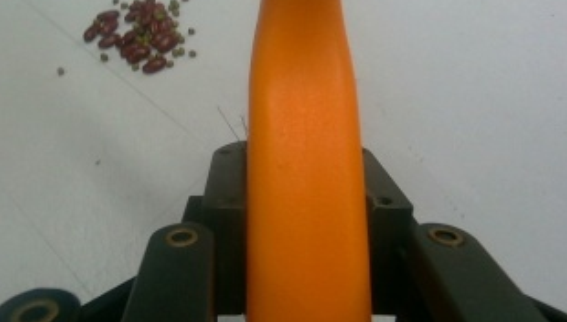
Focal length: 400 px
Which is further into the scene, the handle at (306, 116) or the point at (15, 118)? point at (15, 118)
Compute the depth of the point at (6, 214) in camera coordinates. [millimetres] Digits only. 197
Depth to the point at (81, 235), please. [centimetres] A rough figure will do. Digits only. 19
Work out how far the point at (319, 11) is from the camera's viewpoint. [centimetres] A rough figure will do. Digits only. 9
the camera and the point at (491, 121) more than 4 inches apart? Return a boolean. true
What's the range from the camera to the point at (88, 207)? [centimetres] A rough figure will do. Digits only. 20
